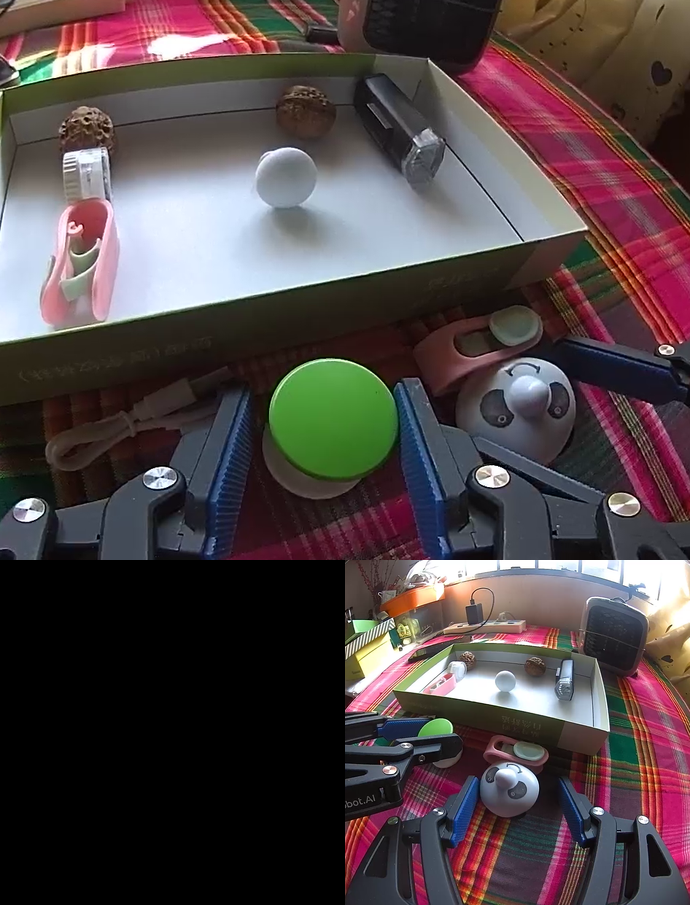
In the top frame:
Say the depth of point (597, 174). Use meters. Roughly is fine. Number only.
0.29
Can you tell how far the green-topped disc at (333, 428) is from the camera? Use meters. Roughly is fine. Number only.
0.11
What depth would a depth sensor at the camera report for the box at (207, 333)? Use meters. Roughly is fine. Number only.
0.12
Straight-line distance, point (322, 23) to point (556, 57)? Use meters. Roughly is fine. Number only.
0.49
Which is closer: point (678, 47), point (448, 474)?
point (448, 474)
